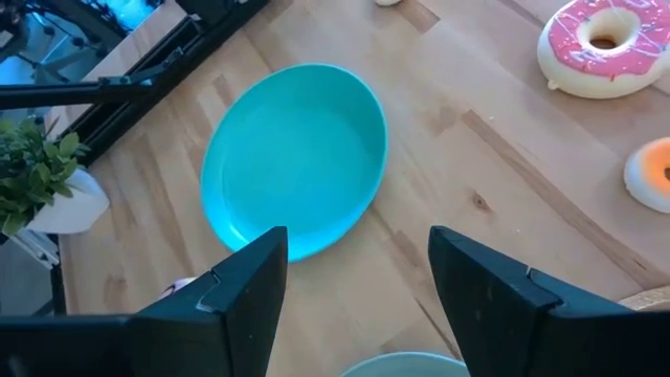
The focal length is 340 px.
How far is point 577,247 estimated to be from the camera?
0.228 m

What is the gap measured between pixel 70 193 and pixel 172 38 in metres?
0.241

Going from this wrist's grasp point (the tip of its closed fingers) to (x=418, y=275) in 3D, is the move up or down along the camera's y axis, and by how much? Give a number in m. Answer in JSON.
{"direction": "down", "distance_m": 0.050}

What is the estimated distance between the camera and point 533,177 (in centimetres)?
25.3

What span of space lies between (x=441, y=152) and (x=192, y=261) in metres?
0.271

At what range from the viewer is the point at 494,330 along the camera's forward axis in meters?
0.073

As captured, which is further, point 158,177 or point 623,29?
point 158,177

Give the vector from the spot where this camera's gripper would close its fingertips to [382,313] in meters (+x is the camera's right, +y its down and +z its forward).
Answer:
(0.028, 0.080, 0.156)

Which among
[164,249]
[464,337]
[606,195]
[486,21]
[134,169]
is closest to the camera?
[464,337]

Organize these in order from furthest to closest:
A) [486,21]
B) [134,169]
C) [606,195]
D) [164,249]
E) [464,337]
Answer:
1. [134,169]
2. [164,249]
3. [486,21]
4. [606,195]
5. [464,337]

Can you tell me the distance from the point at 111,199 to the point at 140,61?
0.653 ft

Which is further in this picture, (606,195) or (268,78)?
(268,78)

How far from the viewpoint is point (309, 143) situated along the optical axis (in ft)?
1.117

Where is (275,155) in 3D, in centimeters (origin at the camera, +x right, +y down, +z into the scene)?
(-5.9, -3.2, 35.2)

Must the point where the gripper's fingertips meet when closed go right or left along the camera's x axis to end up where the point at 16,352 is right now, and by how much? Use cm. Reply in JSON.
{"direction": "left", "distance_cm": 4.2}

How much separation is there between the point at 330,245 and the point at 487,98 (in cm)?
18.3

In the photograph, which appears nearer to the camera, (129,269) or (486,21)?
(486,21)

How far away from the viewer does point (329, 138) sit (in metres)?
0.334

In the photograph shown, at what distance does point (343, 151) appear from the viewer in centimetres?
32.2

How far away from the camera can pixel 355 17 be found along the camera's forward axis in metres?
0.373

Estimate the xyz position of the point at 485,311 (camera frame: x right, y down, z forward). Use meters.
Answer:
(0.034, 0.028, 0.076)

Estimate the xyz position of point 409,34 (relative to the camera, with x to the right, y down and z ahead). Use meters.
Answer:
(0.076, -0.152, 0.338)

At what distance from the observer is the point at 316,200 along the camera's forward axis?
12.47 inches

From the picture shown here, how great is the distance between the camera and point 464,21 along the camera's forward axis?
0.318 m

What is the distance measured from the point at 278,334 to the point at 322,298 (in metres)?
0.050

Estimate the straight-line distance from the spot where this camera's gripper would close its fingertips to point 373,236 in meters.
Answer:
0.182

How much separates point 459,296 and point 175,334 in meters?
0.070
